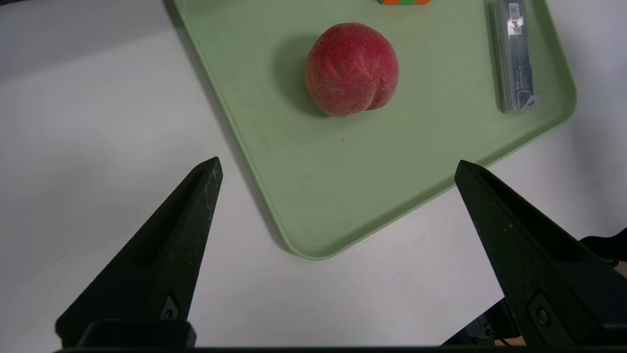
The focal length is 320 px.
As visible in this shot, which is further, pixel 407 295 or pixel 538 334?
pixel 407 295

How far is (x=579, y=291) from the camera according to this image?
0.221ft

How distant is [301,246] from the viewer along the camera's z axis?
273 mm

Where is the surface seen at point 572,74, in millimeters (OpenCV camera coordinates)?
(316, -127, 380)

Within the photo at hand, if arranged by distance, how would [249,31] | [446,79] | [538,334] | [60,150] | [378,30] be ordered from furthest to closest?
[446,79]
[378,30]
[249,31]
[60,150]
[538,334]

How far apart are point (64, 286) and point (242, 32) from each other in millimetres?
235

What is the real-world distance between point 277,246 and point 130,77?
0.579ft

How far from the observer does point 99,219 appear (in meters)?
0.230

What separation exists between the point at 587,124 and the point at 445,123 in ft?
0.699

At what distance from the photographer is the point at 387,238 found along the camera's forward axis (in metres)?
0.299

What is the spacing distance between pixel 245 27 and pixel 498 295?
36.7 cm

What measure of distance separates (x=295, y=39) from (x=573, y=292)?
26.6cm

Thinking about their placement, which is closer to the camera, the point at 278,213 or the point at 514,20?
the point at 278,213

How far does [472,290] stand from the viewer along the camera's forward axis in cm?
32.6

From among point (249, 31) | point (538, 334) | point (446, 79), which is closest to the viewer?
point (538, 334)

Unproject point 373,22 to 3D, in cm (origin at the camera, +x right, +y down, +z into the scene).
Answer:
(5.8, -14.9, 30.1)

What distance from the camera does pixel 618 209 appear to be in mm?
395

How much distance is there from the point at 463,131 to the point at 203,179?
29.7 cm

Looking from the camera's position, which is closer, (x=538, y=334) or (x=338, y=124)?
(x=538, y=334)

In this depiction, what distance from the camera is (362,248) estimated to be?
0.956 ft

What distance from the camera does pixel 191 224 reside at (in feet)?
0.300

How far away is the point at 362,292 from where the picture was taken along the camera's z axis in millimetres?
289

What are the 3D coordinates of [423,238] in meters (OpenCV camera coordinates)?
(0.109, 0.058, 0.311)
